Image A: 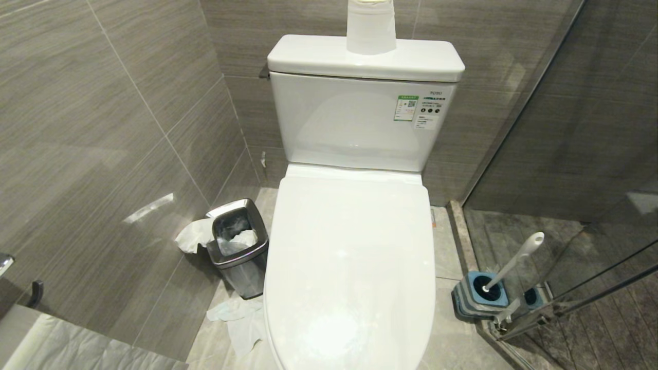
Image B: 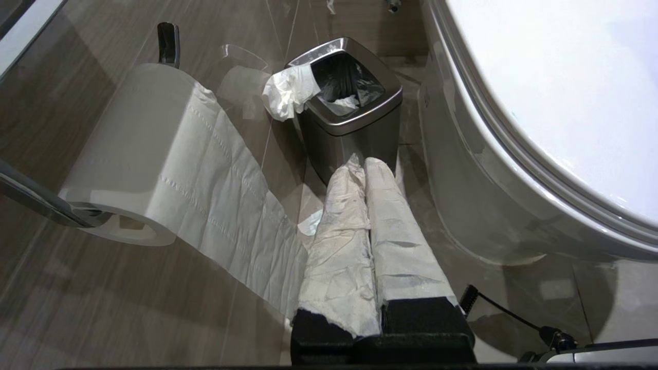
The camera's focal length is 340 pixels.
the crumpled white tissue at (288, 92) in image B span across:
105 mm
